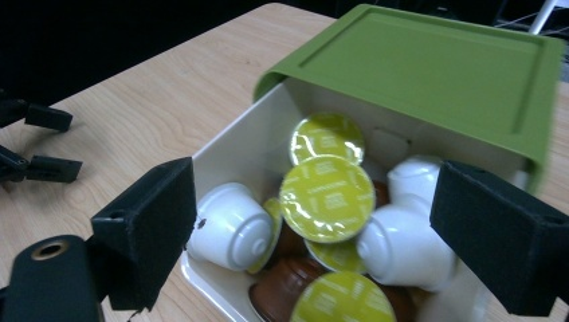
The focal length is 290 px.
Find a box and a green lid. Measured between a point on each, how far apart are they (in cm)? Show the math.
Box: pixel (442, 83), depth ≈ 16.2 cm
Green lid: pixel (463, 75), depth ≈ 16.6 cm
Difference in the image plane ≈ 1.6 cm
Depth difference = 16.6 − 16.2 = 0.4 cm
Straight-line distance = √(difference in the image plane² + depth difference²) = √(1.6² + 0.4²) = 1.6 cm
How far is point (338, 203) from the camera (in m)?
0.163
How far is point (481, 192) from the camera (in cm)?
7.3
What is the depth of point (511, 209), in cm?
6.5
